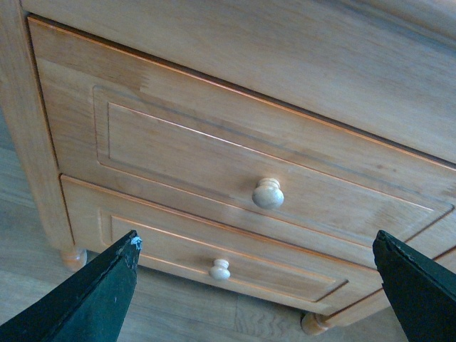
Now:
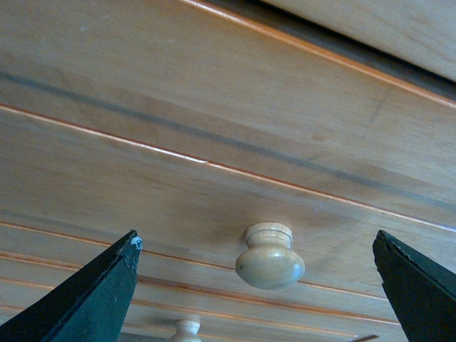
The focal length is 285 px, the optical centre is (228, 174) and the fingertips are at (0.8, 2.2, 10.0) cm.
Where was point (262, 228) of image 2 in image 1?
[265, 179]
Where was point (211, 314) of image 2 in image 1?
[234, 253]
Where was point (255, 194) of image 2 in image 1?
[262, 161]
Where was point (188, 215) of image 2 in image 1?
[231, 173]
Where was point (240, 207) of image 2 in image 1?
[255, 169]
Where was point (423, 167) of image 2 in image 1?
[329, 150]
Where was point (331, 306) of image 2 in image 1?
[308, 245]
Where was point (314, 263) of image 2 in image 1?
[293, 206]
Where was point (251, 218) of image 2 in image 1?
[260, 175]
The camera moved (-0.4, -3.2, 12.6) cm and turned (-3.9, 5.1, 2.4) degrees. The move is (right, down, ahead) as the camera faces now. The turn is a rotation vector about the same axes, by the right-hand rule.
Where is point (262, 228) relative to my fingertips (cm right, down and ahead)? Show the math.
Match in image 1: (265, 179)
Lens distortion: small
Without the rotation = (265, 179) rotated by (3.9, -5.1, -2.4) degrees = (239, 159)
Parallax in y = 159 - 228 = -69 px
Pixels from centre = 159 - 174 = -15 px
Depth = (focal length * move down - pixels from centre * move ahead) / parallax = (285 * (-3.2) - (-15) * 12.6) / (-69) = (-912 - (-189)) / (-69) = -723 / (-69) = 10.5 cm
Right of the camera = (x - centre x) * depth / focal length = (262 - 228) * 10.5 / 285 = 1.3 cm
Down from the camera = (y - centre y) * depth / focal length = (228 - 174) * 10.5 / 285 = 2.0 cm
From the fingertips = (right, down, depth) - fingertips = (1.3, 2.0, 10.5) - (0.8, 2.2, 10.0) = (0.5, -0.2, 0.5) cm
Between the fingers? maybe
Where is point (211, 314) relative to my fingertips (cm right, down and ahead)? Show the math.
Match in image 1: (234, 253)
Lens distortion: small
Without the rotation = (234, 253) rotated by (3.9, -5.1, -2.4) degrees = (212, 233)
Parallax in y = 233 - 314 = -81 px
Pixels from centre = 233 - 174 = 59 px
Depth = (focal length * move down - pixels from centre * move ahead) / parallax = (285 * (-3.2) - 59 * 12.6) / (-81) = (-912 - 743.4) / (-81) = -1655.4 / (-81) = 20.4 cm
Right of the camera ~ -1.3 cm
Down from the camera ~ 10.2 cm
From the fingertips = (right, down, depth) - fingertips = (-1.3, 10.2, 20.4) - (0.8, 2.2, 10.0) = (-2.1, 8.0, 10.4) cm
Between the fingers? no
